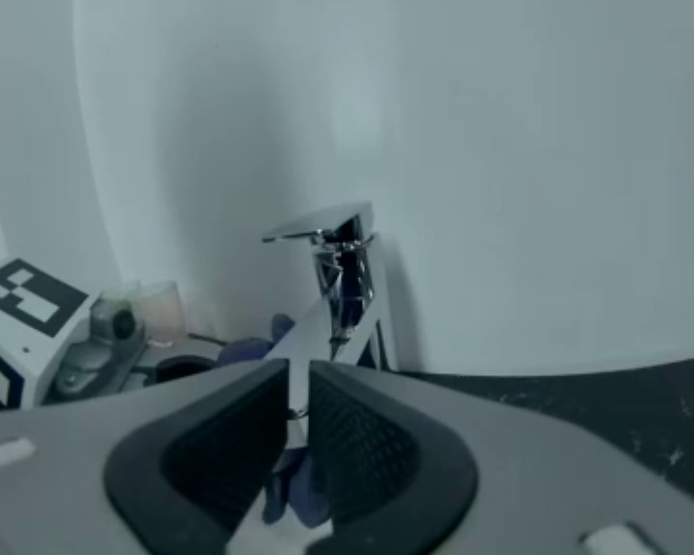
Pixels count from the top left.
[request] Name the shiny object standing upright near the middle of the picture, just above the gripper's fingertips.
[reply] A chrome faucet
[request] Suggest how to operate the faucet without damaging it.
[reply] Move its top lever gently
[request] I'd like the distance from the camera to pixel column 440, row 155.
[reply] Roughly 21.1 centimeters
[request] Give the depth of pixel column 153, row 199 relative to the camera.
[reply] Roughly 36.8 centimeters
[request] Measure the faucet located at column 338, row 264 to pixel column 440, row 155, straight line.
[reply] Roughly 11.8 centimeters
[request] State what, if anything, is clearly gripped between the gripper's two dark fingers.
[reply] Nothing is clearly gripped
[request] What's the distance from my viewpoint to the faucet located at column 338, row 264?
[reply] Roughly 19.1 centimeters
